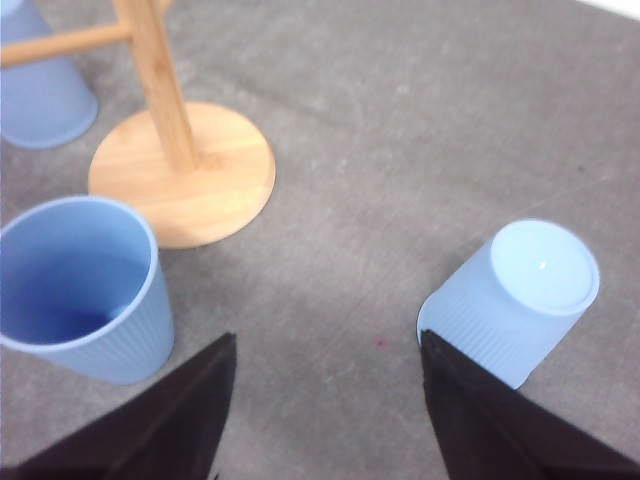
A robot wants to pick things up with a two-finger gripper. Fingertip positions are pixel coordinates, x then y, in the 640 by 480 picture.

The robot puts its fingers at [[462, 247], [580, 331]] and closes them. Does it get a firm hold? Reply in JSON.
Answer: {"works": true}

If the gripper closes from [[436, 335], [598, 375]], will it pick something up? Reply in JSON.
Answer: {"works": false, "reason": "slips"}

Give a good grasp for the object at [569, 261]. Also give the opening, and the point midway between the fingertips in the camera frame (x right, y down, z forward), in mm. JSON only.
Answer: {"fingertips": [[455, 248], [577, 351]], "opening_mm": 86, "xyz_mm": [106, 34, 262]}

